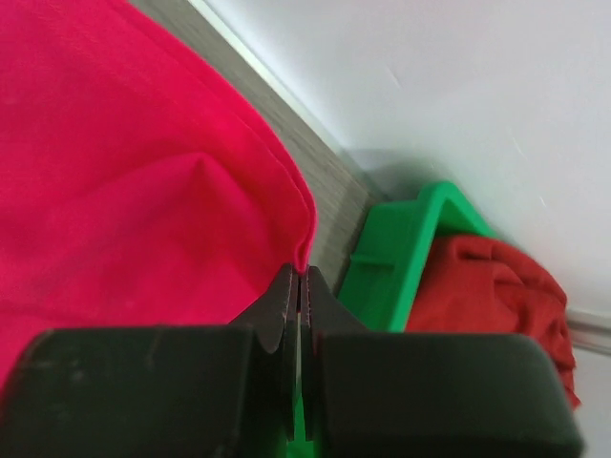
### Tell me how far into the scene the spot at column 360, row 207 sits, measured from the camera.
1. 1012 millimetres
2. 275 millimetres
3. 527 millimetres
2

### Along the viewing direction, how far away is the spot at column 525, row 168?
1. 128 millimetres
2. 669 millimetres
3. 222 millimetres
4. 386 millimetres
3

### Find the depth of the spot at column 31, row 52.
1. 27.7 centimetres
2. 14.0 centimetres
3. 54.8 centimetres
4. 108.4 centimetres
2

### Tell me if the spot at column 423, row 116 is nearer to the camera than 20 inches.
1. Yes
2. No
1

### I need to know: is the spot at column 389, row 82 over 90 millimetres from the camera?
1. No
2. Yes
2

